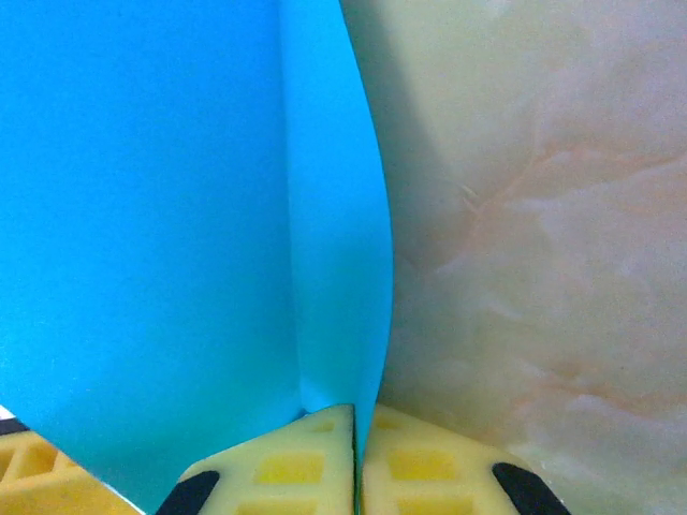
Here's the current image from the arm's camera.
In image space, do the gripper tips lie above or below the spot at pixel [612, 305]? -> below
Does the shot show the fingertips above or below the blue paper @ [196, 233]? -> below
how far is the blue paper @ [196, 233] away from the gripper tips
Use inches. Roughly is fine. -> approx 2 inches
